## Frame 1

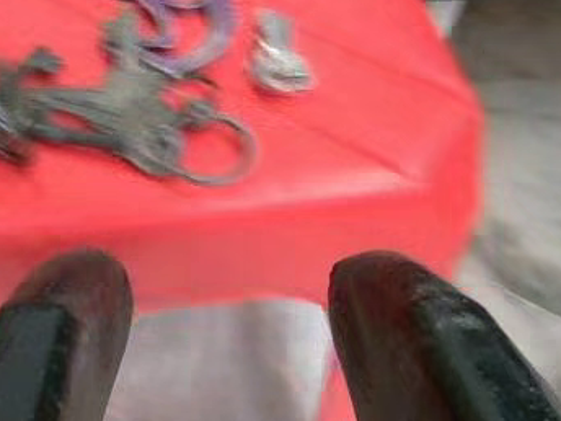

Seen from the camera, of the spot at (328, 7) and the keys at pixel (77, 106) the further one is the spot at (328, 7).
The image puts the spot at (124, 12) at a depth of 25.6 centimeters.
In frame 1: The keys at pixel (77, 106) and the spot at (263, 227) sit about 7.4 centimeters from each other.
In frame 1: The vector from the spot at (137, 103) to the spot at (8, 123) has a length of 4.4 centimeters.
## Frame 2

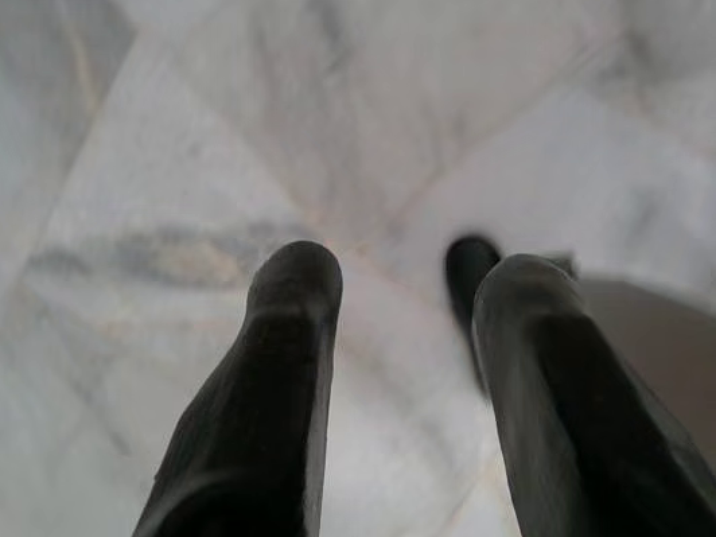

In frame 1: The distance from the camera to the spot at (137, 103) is 21.7 centimeters.
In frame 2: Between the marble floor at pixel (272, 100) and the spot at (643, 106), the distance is 40.7 centimeters.
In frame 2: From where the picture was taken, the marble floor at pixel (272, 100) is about 62.8 centimeters away.
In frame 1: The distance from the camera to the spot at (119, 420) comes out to 60.4 centimeters.
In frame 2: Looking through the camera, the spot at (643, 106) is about 57.4 centimeters away.
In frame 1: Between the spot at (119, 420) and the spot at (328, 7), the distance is 46.4 centimeters.
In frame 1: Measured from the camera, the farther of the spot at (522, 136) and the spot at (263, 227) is the spot at (522, 136).
